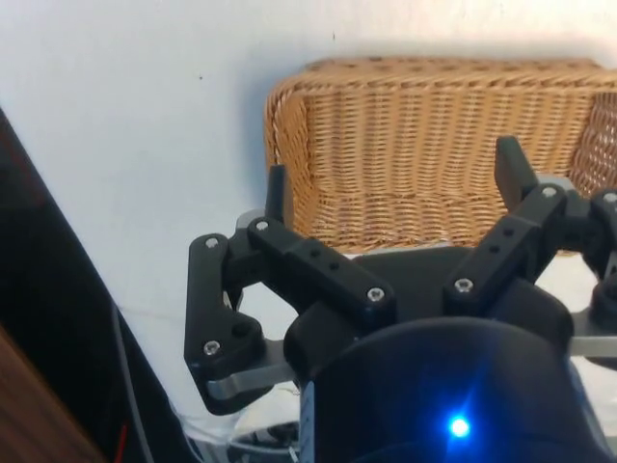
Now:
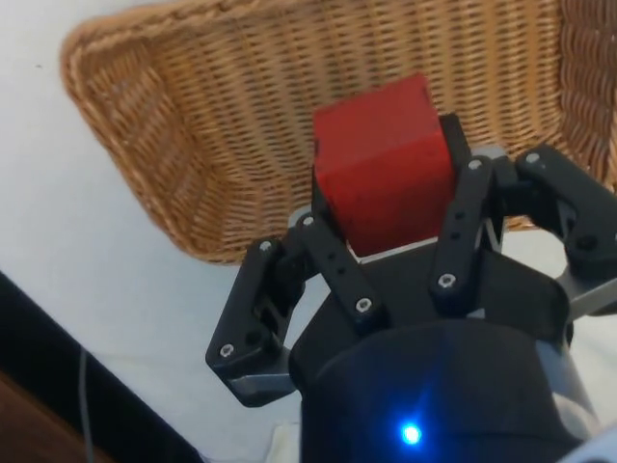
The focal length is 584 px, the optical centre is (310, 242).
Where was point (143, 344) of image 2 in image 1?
[173, 307]
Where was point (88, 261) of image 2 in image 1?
[161, 232]
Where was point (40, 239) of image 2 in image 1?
[127, 208]
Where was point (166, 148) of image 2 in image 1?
[295, 160]
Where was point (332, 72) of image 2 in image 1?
[430, 128]
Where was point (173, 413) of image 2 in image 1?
[169, 369]
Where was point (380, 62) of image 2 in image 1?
[465, 128]
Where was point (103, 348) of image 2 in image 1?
[134, 306]
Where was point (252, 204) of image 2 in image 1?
[332, 209]
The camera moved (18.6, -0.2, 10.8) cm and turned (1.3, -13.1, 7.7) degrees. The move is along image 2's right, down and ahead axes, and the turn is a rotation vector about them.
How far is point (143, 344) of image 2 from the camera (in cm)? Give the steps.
Same point in image 1: (173, 307)
Lens distortion: small
With the camera's turn undone = (173, 307) rotated by (-1.3, 13.1, -7.7) degrees = (319, 327)
Disparity in x = 319 - 143 = 176 px
Pixels from centre = 319 - 310 = 9 px
Depth = (focal length * move right - pixels from centre * move ahead) / disparity = (584 * 18.6 - 9 * 10.8) / 176 = (10862.4 - 97.2) / 176 = 10765.2 / 176 = 61.2 cm
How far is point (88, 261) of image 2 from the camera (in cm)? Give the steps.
Same point in image 1: (161, 232)
Lens distortion: small
With the camera's turn undone = (161, 232) rotated by (-1.3, 13.1, -7.7) degrees = (298, 256)
Disparity in x = 298 - 88 = 210 px
Pixels from centre = 298 - 310 = -12 px
Depth = (focal length * move right - pixels from centre * move ahead) / disparity = (584 * 18.6 - (-12) * 10.8) / 210 = (10862.4 - (-129.6)) / 210 = 10992 / 210 = 52.3 cm
